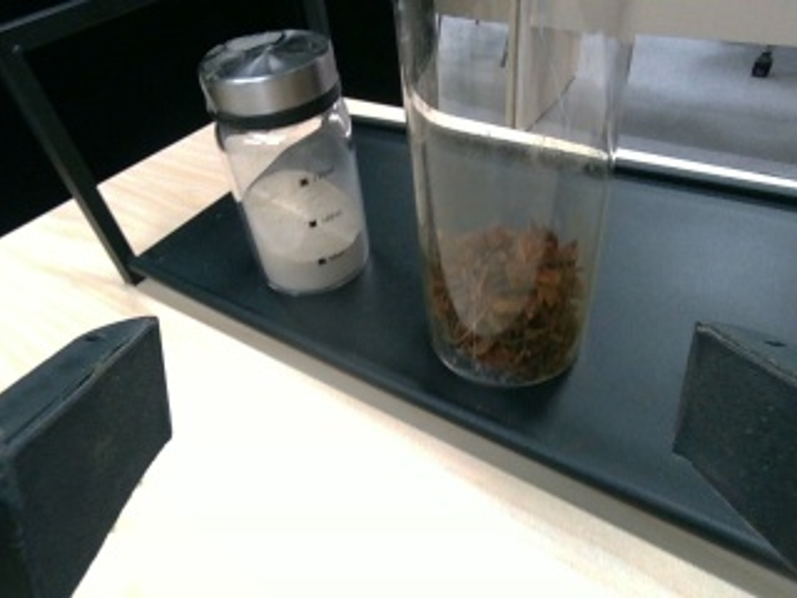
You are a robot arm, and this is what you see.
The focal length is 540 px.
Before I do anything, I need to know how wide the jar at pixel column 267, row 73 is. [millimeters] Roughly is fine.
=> 54
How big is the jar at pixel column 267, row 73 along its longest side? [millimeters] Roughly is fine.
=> 115
